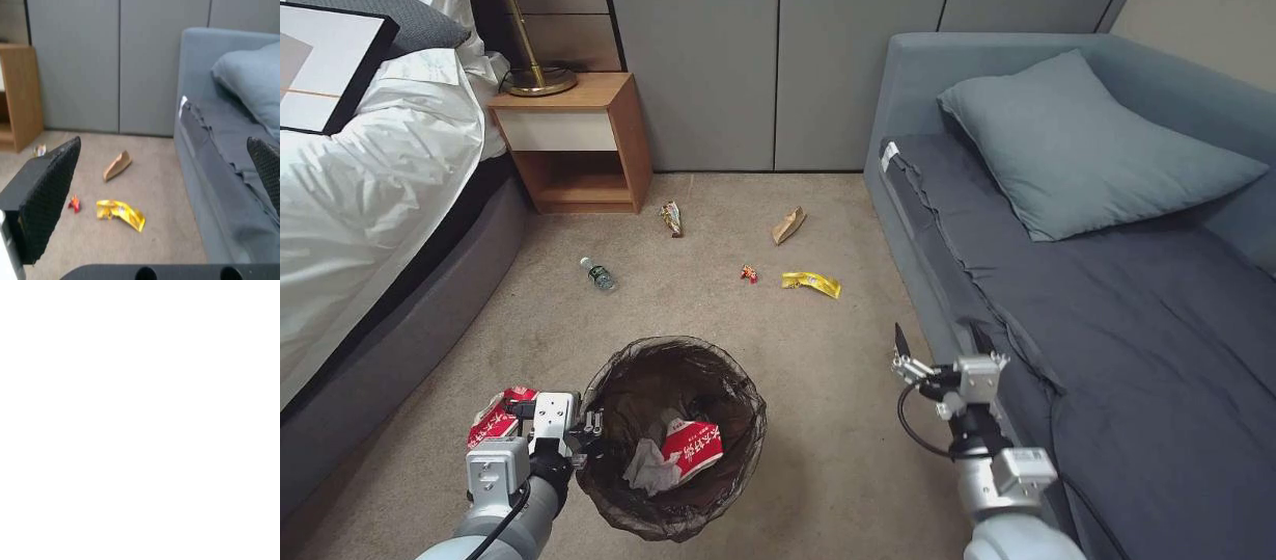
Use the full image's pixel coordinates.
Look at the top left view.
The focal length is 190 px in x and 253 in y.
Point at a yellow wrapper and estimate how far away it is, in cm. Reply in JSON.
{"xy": [120, 212], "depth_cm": 71.2}
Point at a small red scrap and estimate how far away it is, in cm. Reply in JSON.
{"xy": [74, 204], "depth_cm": 76.1}
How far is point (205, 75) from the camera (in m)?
1.127
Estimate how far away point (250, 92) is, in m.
0.755
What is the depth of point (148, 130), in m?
1.417
